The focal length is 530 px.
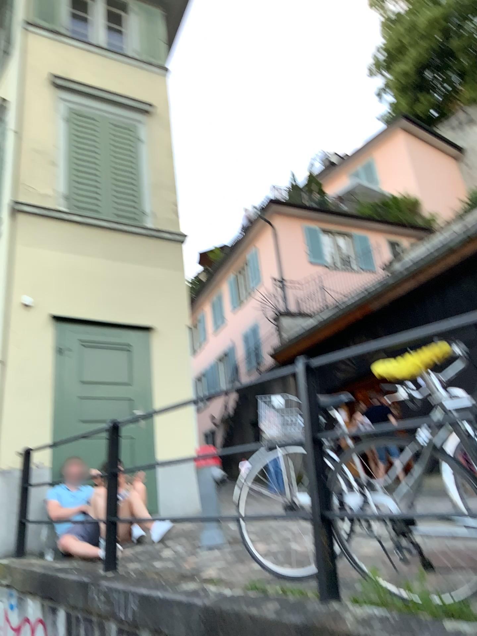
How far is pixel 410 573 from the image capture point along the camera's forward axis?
266 centimetres

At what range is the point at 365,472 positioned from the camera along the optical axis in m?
2.53

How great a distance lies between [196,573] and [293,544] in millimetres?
691

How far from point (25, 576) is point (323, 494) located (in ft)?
7.81

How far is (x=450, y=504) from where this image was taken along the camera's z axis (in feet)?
8.61

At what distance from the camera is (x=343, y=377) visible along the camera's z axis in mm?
2215

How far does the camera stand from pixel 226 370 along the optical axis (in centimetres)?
274

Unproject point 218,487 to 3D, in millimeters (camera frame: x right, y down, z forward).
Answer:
(-143, 1333, 4016)

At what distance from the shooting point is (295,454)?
9.77ft

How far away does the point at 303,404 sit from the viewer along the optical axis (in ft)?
9.41

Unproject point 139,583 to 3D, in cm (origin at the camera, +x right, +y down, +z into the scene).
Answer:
(-52, 143, 278)

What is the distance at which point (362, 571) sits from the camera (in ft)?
6.88

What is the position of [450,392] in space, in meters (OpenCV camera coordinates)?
(0.73, 0.28, 1.83)

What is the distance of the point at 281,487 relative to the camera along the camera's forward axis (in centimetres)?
297

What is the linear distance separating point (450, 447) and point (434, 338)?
397mm
